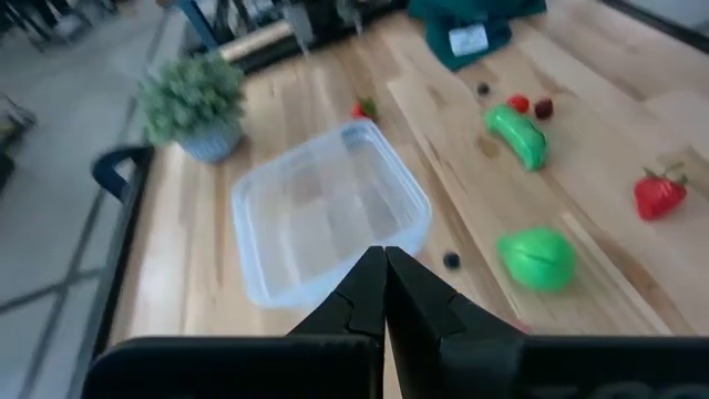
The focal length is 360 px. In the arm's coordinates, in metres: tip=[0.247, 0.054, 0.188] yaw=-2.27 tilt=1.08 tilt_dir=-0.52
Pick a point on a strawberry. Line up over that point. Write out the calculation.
Strawberry: pixel (659, 193)
Where the gripper would land: below the picture
Offset right in the picture ≈ 0.181 m
Offset up in the picture ≈ 0.131 m
Picture right, in the arm's axes = (cos(yaw), sin(yaw)) = (cos(-2.27), sin(-2.27)) = (-0.644, -0.765)
Picture up, in the arm's axes = (-sin(yaw), cos(yaw)) = (0.765, -0.644)
Move = offset right · picture right + offset up · picture up = 0.181 · (-0.644, -0.765) + 0.131 · (0.765, -0.644) = (-0.016, -0.223) m
Target = tip + move = (0.247, 0.054) + (-0.016, -0.223) = (0.231, -0.169) m
Distance to move = √((-0.016)² + (-0.223)²) = 0.224 m
Lined up already (within 0.02 m)? 0.224 ≥ 0.02, so no
